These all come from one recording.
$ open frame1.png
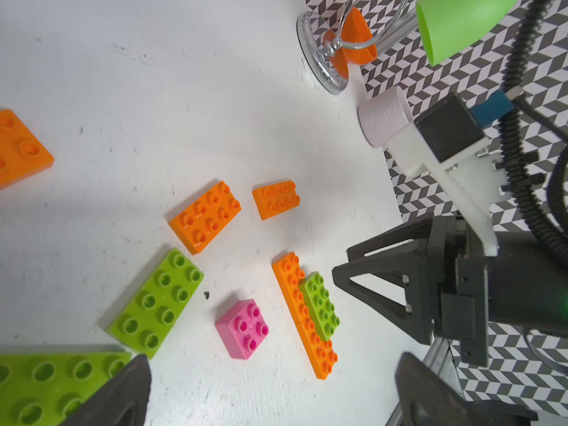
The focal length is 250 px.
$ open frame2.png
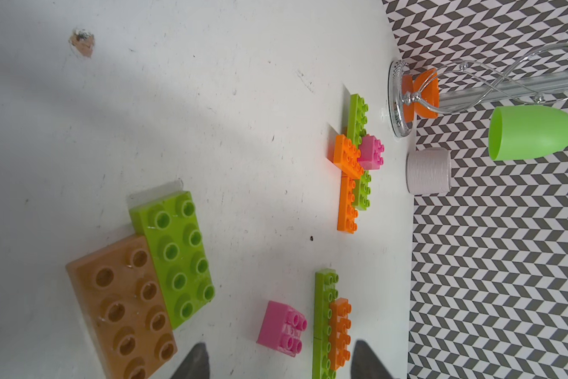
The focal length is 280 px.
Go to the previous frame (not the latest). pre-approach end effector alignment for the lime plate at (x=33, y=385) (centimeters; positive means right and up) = [-11, -3]
